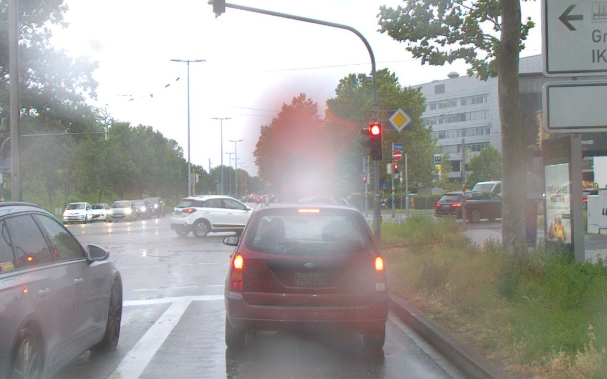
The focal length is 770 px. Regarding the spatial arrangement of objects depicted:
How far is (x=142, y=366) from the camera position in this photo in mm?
7031

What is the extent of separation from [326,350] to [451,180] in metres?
2.27

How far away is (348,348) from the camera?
7.29 metres

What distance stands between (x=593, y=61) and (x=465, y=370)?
3.35m

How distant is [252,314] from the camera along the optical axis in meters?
7.18

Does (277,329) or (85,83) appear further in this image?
(85,83)

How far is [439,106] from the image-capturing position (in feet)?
27.6

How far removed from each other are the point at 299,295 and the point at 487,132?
9.12ft

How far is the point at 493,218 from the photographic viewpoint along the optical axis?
8322 mm

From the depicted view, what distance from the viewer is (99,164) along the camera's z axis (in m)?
75.2

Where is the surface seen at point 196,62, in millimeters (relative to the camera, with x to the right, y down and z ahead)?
(-7246, -8196, 52069)

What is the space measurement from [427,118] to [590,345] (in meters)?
2.81

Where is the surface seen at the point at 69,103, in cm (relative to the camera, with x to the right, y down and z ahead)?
(-2015, -706, 6598)

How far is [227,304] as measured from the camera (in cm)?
727

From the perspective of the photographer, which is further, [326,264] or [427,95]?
[427,95]

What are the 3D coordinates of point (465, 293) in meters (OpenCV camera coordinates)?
(2.09, 1.28, 10.01)

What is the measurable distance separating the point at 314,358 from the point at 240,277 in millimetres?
1013

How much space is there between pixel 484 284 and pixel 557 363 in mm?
4608

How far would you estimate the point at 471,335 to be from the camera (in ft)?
26.6

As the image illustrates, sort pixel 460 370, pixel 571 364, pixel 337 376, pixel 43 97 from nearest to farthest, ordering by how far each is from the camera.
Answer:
pixel 571 364 → pixel 337 376 → pixel 460 370 → pixel 43 97

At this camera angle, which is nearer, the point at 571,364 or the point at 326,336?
the point at 571,364

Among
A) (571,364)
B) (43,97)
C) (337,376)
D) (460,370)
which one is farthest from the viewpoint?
(43,97)

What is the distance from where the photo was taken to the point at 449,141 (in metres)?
8.40
